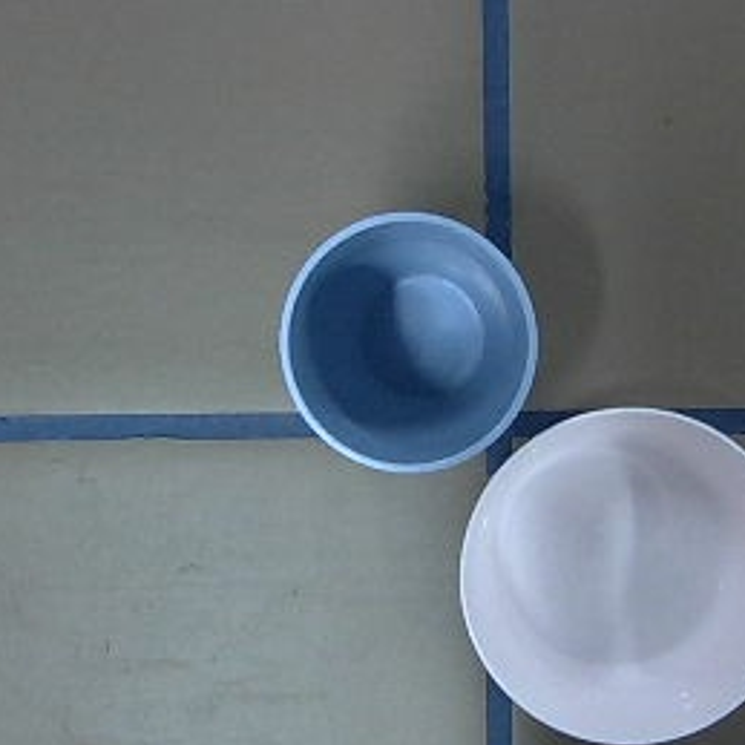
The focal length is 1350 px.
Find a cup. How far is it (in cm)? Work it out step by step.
Pixel: (407, 346)
Edge pixels: (408, 214), (408, 470)
Apparent size = 470 - 214 = 256 px
Actual size: about 8.9 cm
Depth = focal length * actual size / apparent size = 1350 * 8.9 / 256 = 46.9 cm
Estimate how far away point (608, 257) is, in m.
0.509
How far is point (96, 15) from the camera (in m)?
0.499
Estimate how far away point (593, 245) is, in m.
0.509
